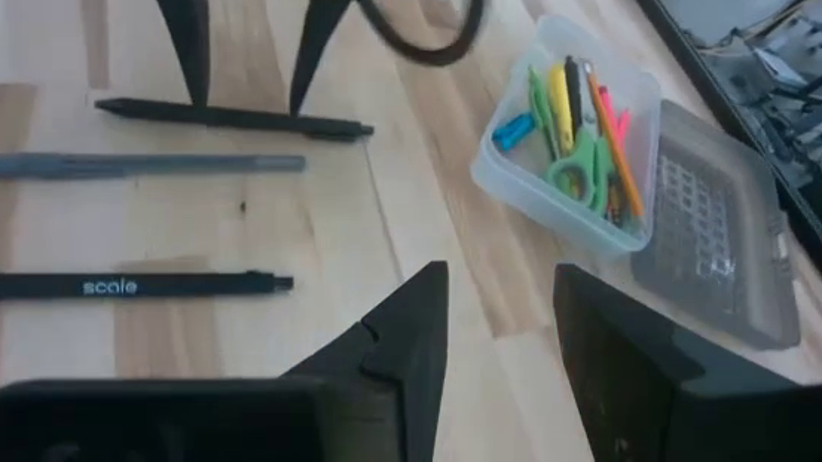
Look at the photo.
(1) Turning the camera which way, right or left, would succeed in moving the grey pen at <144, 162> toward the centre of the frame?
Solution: left
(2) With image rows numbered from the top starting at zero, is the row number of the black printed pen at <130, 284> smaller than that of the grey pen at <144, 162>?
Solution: no
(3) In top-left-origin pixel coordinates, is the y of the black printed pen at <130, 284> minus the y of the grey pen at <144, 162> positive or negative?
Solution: positive
